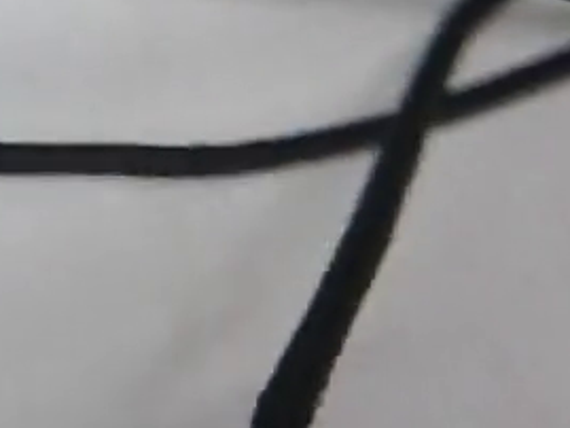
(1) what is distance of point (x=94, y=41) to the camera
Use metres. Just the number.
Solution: 0.206
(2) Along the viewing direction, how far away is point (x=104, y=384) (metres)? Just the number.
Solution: 0.209
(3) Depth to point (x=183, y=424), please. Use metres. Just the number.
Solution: 0.214
